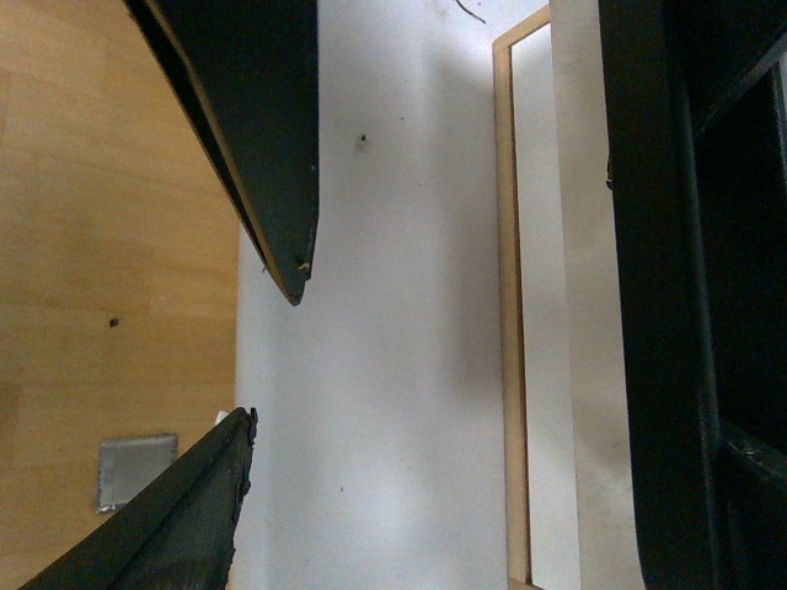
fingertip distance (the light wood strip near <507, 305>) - 21.6 centimeters
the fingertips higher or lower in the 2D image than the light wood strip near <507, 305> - lower
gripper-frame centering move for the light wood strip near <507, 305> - 6.2 centimeters right, then 8.6 centimeters down
